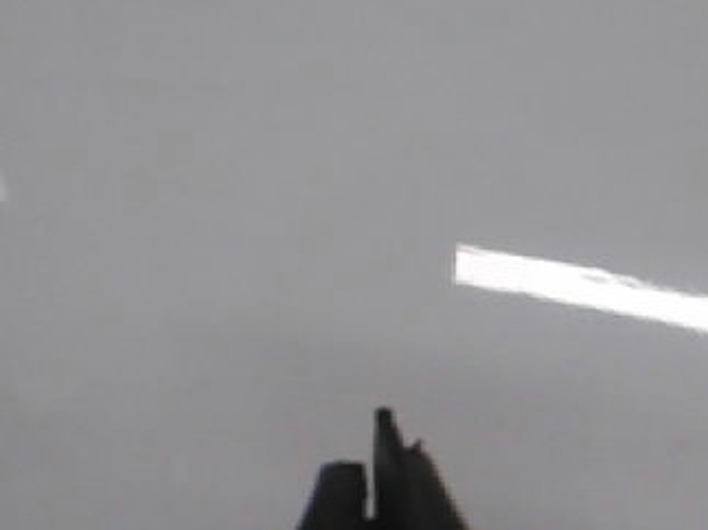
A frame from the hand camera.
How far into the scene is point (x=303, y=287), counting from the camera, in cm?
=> Roughly 36 centimeters from the viewpoint.
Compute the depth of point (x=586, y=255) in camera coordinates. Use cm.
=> Close to 35 centimeters.
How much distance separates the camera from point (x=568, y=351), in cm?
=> Point (x=568, y=351) sits about 35 centimeters away.
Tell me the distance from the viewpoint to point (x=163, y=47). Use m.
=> Approximately 0.38 meters.
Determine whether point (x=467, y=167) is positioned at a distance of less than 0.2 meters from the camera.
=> no
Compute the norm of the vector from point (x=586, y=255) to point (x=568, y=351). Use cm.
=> roughly 3 centimeters
